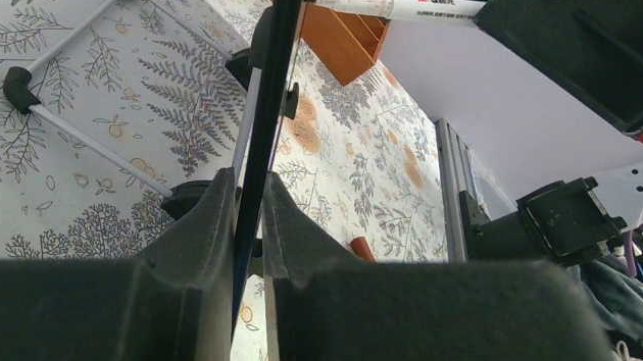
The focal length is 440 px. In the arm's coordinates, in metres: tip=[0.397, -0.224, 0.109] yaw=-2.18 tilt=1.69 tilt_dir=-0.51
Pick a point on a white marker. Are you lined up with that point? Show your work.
White marker: pixel (389, 5)
Where the gripper would land if lowered vertically: (102, 292)
Offset right in the image ≈ 0.017 m
Offset up in the image ≈ 0.057 m
Image right, in the arm's axes = (cos(yaw), sin(yaw)) = (cos(-2.18), sin(-2.18)) = (-0.572, -0.820)
Image up, in the arm's axes = (-sin(yaw), cos(yaw)) = (0.820, -0.572)
Move = offset right × image right + offset up × image up = 0.017 × (-0.572, -0.820) + 0.057 × (0.820, -0.572) = (0.037, -0.047) m
New position = tip + move = (0.397, -0.224) + (0.037, -0.047) = (0.434, -0.271) m
Distance to move = √(0.037² + (-0.047)²) = 0.060 m
Lined up (within 0.02 m)? 0.060 ≥ 0.02, so no
